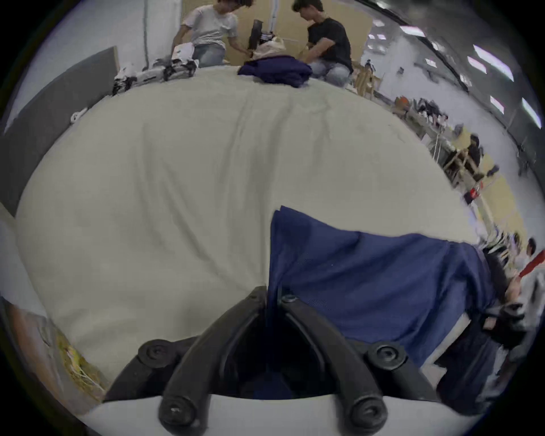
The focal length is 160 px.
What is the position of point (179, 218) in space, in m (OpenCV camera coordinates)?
(-0.090, 0.000, 0.140)

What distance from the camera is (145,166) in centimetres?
16.7

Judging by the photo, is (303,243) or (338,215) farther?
(338,215)

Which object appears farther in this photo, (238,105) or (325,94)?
(325,94)

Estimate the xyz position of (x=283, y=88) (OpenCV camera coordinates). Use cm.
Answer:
(3.6, -41.6, 40.7)

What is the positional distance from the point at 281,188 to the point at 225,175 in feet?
0.217

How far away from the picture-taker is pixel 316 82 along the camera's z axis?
59.4cm

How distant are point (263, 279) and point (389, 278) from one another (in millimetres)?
141

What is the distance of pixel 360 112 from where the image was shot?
44.0 centimetres

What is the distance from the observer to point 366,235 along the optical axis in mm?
161

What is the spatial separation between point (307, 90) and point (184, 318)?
0.675 meters

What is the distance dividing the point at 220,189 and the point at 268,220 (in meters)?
0.062

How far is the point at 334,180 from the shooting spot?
0.204 metres

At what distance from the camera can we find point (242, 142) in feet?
0.698

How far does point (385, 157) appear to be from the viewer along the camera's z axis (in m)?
0.285

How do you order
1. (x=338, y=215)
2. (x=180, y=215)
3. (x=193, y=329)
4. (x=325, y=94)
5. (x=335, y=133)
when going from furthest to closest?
(x=325, y=94)
(x=335, y=133)
(x=338, y=215)
(x=180, y=215)
(x=193, y=329)

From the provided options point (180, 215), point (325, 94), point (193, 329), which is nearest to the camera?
point (193, 329)

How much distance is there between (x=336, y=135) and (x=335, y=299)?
0.956ft

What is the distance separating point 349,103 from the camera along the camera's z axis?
0.473 m

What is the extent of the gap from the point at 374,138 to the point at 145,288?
0.514m

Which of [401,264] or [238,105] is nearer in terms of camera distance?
[401,264]

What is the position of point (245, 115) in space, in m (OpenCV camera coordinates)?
(-0.050, -0.193, 0.260)

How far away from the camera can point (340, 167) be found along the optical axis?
22.1 cm
